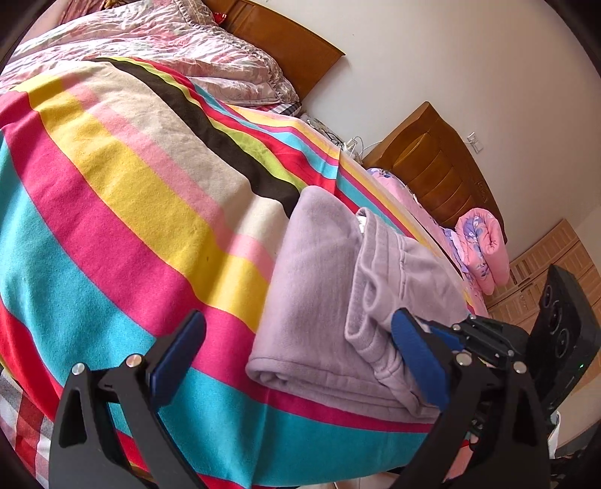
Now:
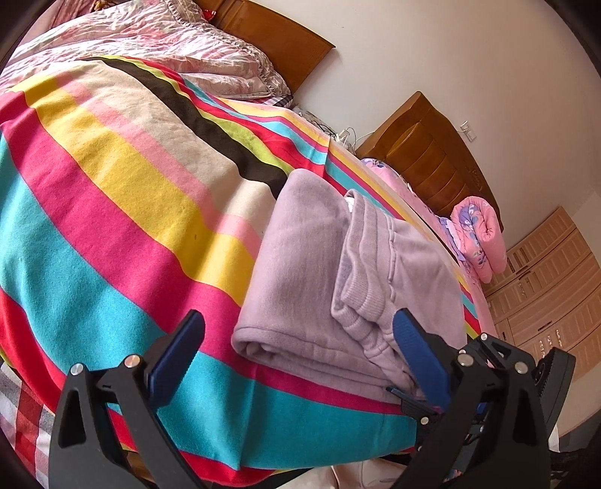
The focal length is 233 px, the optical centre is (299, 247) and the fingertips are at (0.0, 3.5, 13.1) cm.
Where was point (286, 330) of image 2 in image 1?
[302, 360]
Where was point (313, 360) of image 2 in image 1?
[325, 387]
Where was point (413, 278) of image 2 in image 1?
[423, 299]
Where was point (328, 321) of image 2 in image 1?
[341, 346]
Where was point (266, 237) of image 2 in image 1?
[280, 260]
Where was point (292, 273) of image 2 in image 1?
[307, 300]
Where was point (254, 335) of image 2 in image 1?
[270, 366]
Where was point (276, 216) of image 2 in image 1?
[290, 237]
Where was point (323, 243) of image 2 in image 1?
[337, 266]
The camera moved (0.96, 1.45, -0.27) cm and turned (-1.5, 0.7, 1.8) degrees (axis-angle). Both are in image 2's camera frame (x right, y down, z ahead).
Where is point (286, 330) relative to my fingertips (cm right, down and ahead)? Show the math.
Match in image 1: (302, 360)
Lens distortion: too large to triangulate
Depth by eye: about 13.0 cm
Right of the camera: about -0.7 cm
Down from the camera: about 4.9 cm
From the fingertips = (right, down, depth) - fingertips = (-0.7, 4.9, 13.0) - (0.0, 3.5, 13.1) = (-0.7, 1.4, -0.1) cm
Between the fingers? maybe
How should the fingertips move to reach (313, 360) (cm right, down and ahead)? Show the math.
Match in image 1: (325, 387)
Lens distortion: too large to triangulate
Depth by eye: about 14.4 cm
Right of the camera: about 0.9 cm
Down from the camera: about 7.6 cm
From the fingertips = (right, down, depth) - fingertips = (0.9, 7.6, 14.4) - (0.0, 3.5, 13.1) = (0.9, 4.1, 1.3) cm
Between the fingers? no
